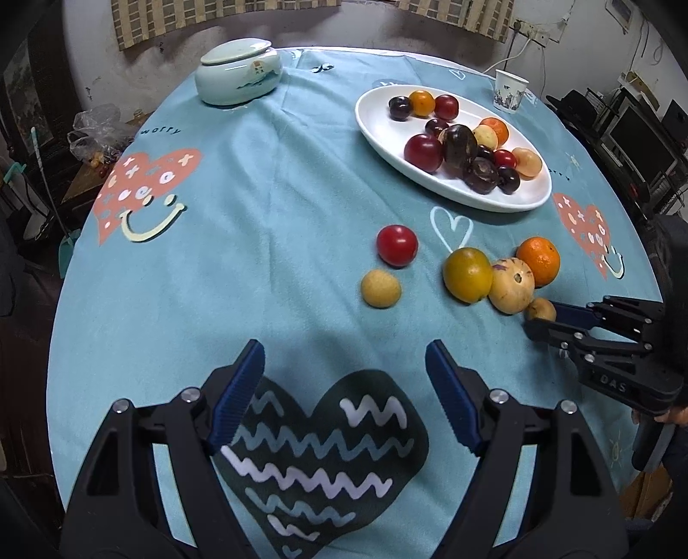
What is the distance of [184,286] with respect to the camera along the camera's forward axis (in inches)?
6.79

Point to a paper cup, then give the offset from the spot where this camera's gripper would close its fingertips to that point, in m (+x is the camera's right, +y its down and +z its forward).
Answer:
(508, 91), offset (0.313, -0.378, 0.209)

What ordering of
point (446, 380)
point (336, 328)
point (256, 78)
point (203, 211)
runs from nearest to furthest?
point (446, 380) → point (336, 328) → point (203, 211) → point (256, 78)

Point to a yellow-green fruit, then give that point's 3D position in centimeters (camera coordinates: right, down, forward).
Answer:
[468,274], at (8.6, 0.1, 16.9)

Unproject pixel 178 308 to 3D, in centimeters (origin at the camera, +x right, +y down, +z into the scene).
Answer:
(-12.0, 2.6, 16.4)

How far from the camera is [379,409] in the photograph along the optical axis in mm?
144

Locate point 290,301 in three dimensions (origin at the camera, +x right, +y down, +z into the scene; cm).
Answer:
(-3.6, 1.9, 17.5)

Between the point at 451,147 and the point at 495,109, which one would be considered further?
the point at 495,109

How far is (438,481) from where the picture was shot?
0.124 m

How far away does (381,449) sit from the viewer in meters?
0.135

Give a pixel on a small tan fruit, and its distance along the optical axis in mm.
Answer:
(381, 288), 169 mm

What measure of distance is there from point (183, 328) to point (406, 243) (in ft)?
0.556

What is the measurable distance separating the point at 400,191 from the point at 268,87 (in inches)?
10.24

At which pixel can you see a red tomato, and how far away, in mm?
(397,245), 183 mm

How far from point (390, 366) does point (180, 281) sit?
0.164 meters

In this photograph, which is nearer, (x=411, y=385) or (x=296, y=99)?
(x=411, y=385)

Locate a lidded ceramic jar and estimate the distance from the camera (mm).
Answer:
[239, 71], 253 mm

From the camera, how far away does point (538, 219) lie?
0.240 metres

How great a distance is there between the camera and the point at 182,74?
70.8cm

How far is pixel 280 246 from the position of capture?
193 millimetres

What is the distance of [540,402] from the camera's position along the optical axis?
151 mm

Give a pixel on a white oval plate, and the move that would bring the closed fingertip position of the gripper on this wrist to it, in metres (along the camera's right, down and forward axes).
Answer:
[387, 129], offset (0.052, -0.205, 0.148)

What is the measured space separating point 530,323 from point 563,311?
0.039 metres
